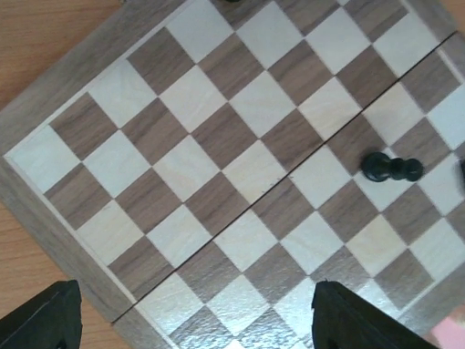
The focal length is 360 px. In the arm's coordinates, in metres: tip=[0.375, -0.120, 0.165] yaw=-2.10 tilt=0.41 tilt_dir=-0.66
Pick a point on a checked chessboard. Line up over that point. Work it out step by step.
Checked chessboard: at (201, 186)
Going straight down, the gripper lands at: (186, 224)
Error right in the picture ≈ 0.010 m
Error up in the picture ≈ 0.023 m
Picture right, in the arm's axes = (cos(yaw), sin(yaw)) = (cos(-2.10), sin(-2.10)) = (-0.505, -0.863)
Picture up, in the arm's axes = (-sin(yaw), cos(yaw)) = (0.863, -0.505)
Move = error right × picture right + error up × picture up = 0.010 × (-0.505, -0.863) + 0.023 × (0.863, -0.505) = (0.015, -0.020) m
Target = tip + move = (0.375, -0.120) + (0.015, -0.020) = (0.390, -0.140) m
Distance to move = √(0.015² + (-0.020)²) = 0.025 m
Lined up before moving (within 0.02 m)? 0.025 ≥ 0.02, so no
